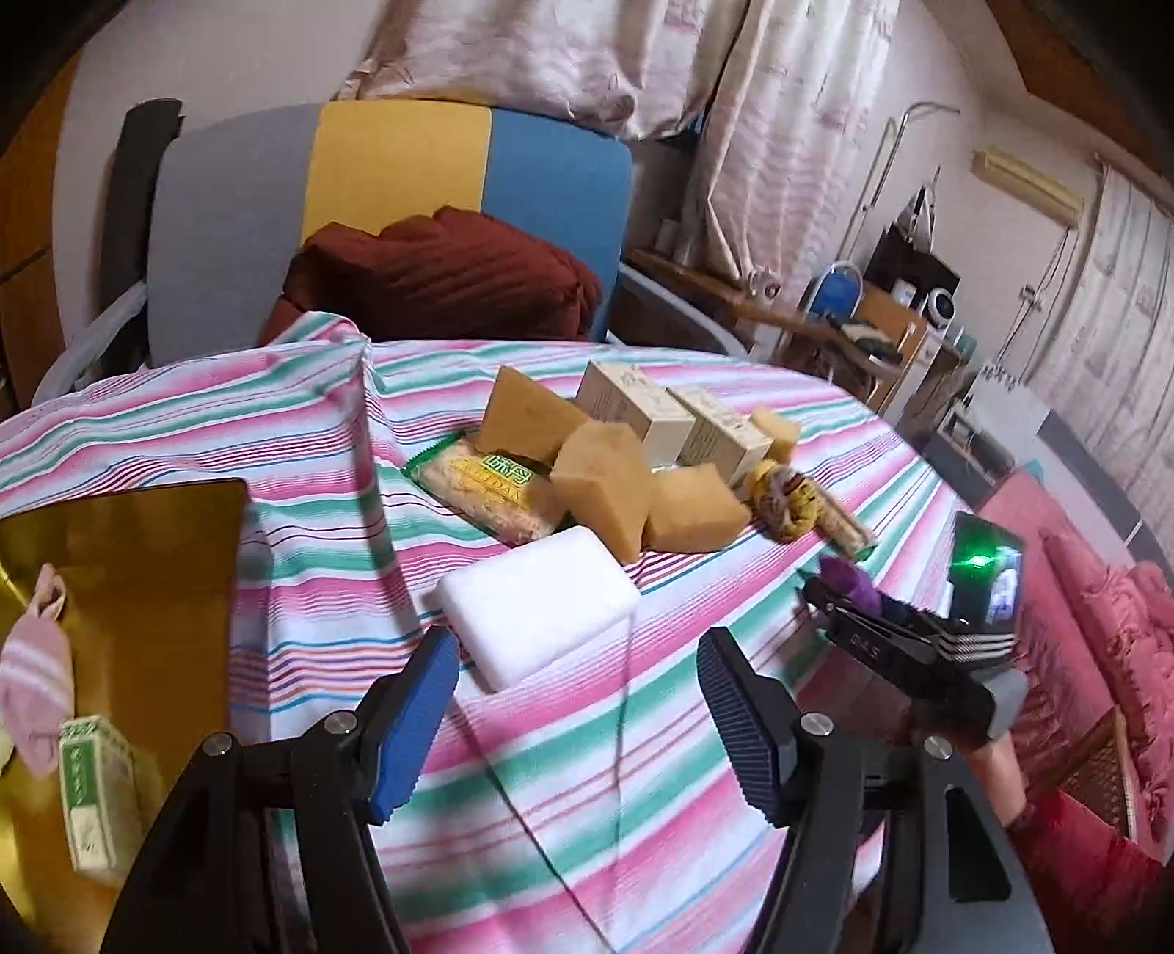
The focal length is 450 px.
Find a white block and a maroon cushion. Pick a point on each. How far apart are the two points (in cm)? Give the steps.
White block: pixel (540, 613), depth ≈ 20.2 cm
Maroon cushion: pixel (448, 279), depth ≈ 54.2 cm
Gap in the image plane ≈ 39.9 cm
Depth gap = 54.2 - 20.2 = 34.0 cm
Straight-line distance = √(gap in the image plane² + depth gap²) = √(39.9² + 34.0²) = 52.4 cm
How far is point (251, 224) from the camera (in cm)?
57.1
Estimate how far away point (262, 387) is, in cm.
31.1
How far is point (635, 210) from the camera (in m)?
1.179
